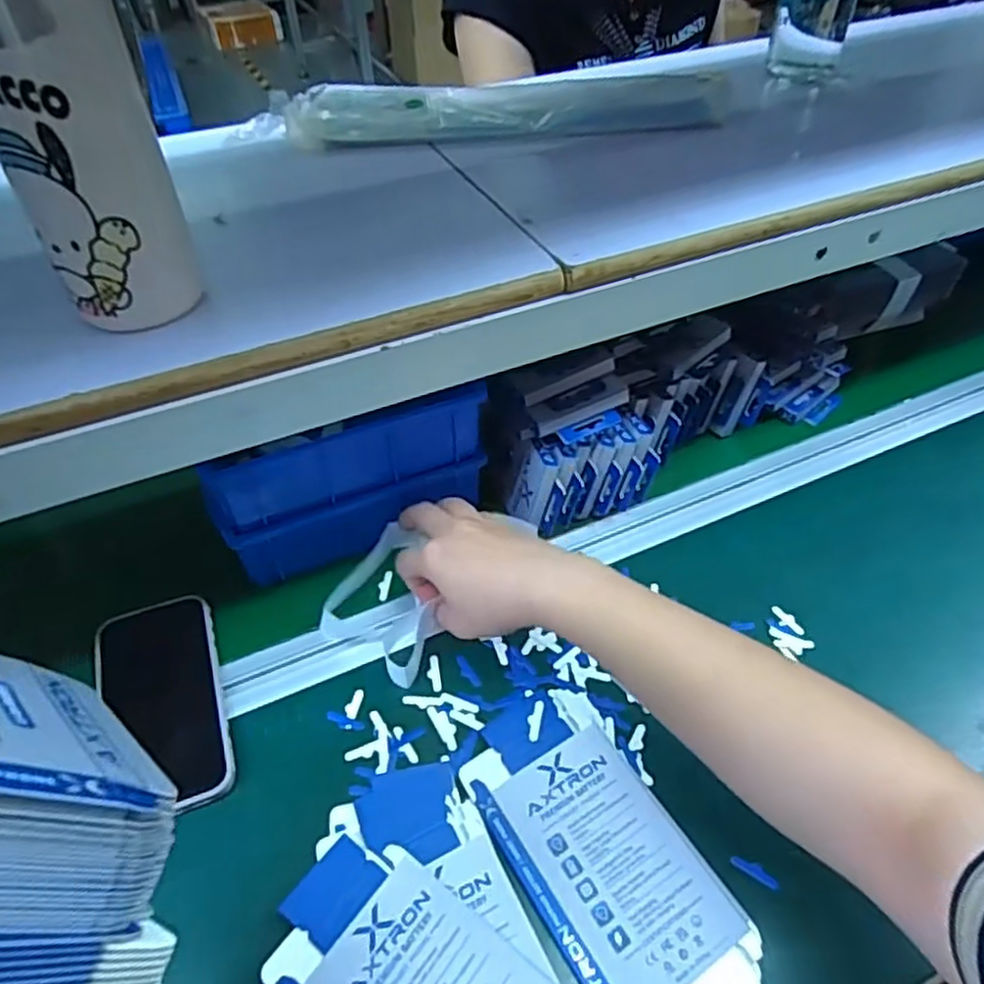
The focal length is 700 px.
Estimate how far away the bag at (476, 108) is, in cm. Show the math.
Opposite edges: (281, 117), (724, 101)
Physical span across the view ~ 33.7 cm
Apparent span = sqrt((724 - 281)**2 + (117 - 101)**2) = 443 px
Depth = focal length * physical span / apparent span = 700 * 33.7 / 443 = 53.3 cm
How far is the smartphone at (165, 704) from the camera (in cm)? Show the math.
Opposite edges: (150, 606), (182, 812)
Physical span across the view ~ 13.4 cm
Apparent span = sqrt((182 - 150)**2 + (812 - 606)**2) = 208 px
Depth = focal length * physical span / apparent span = 700 * 13.4 / 208 = 45.1 cm
